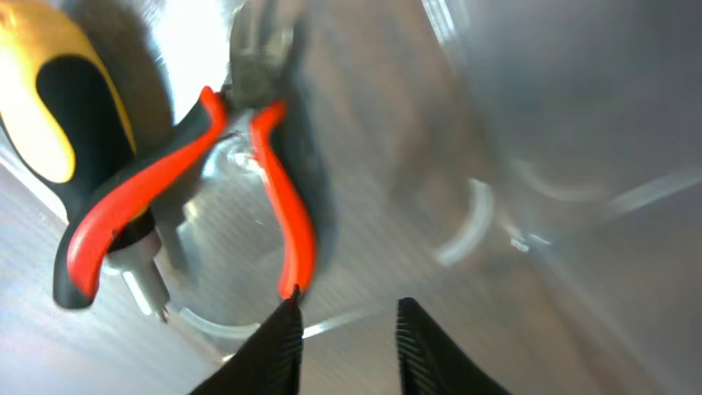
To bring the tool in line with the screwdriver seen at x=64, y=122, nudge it left.
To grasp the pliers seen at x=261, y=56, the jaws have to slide left.
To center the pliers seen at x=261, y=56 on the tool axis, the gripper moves 3 cm left and 6 cm up.
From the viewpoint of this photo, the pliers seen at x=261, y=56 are 12 cm away.
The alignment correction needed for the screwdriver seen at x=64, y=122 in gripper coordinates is 8 cm left and 5 cm up.
